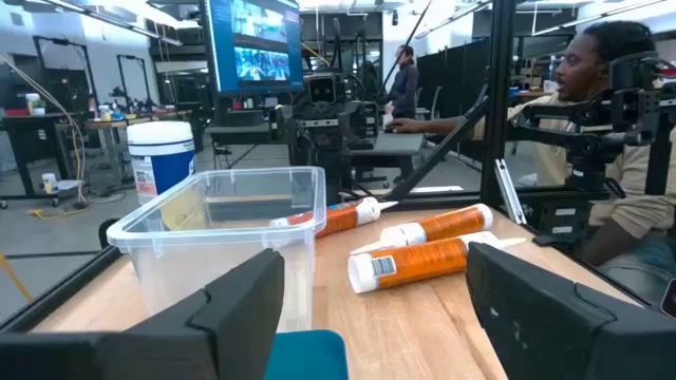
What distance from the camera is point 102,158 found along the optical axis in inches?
166.68

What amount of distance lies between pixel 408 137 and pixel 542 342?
133.0 centimetres

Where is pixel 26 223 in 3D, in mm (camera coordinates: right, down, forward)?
(-2875, 274, 3103)

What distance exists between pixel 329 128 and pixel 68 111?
13.817ft

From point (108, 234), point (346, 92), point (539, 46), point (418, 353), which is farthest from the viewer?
point (539, 46)

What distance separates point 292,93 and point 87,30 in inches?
184.59

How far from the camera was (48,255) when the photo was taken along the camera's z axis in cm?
243.6

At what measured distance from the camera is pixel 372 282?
433 millimetres

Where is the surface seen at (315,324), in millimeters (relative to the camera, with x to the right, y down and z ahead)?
(-29, 150, 389)

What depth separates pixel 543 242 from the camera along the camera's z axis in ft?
1.84

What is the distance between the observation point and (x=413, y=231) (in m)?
0.53

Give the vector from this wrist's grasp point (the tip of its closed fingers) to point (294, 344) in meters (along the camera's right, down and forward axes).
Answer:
(-0.047, 0.102, 0.164)

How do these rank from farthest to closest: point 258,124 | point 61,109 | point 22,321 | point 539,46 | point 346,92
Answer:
point 539,46 → point 61,109 → point 258,124 → point 346,92 → point 22,321

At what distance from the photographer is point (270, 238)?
27.9 centimetres

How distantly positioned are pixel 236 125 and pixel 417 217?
83.7 centimetres

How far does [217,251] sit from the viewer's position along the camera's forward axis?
0.930 feet

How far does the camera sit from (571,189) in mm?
792

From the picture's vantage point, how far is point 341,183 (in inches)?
29.76

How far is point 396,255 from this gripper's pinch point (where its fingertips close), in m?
0.35

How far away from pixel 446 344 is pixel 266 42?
136.6 cm

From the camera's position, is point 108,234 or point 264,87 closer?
point 108,234

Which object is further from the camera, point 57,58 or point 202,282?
point 57,58

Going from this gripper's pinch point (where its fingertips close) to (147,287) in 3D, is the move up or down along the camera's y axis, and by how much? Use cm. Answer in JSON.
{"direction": "down", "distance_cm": 6.7}

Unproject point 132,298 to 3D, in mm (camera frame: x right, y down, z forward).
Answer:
(-279, 140, 454)

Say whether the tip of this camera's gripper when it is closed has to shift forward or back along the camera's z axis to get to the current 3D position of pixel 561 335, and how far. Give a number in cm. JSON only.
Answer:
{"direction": "back", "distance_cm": 4.4}

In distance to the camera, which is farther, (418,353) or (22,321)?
(22,321)

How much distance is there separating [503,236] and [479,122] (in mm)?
289
